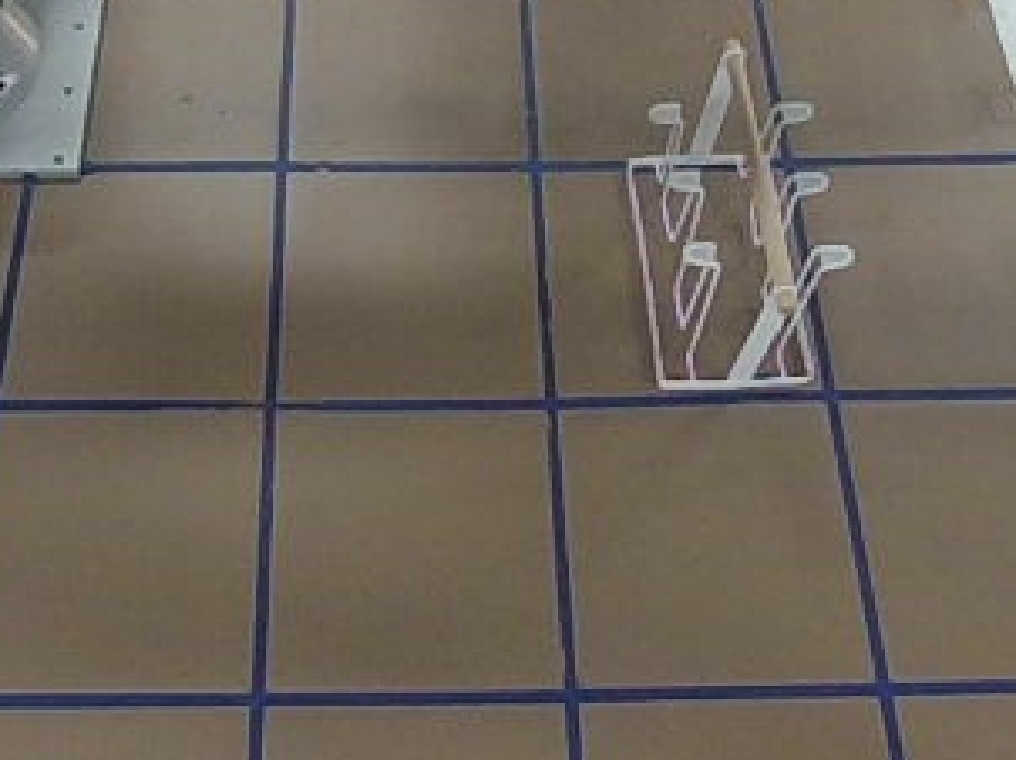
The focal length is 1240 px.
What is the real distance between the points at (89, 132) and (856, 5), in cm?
78.0
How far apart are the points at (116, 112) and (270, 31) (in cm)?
17.6
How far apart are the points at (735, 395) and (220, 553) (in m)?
0.451
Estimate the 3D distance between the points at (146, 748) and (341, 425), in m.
0.291
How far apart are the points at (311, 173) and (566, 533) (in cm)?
40.9
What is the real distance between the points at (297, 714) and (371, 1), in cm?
69.2
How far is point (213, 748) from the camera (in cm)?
92.8
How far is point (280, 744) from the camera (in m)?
0.927
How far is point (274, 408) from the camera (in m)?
1.057
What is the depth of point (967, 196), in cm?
115.6
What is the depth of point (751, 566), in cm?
99.1
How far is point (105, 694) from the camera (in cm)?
94.9
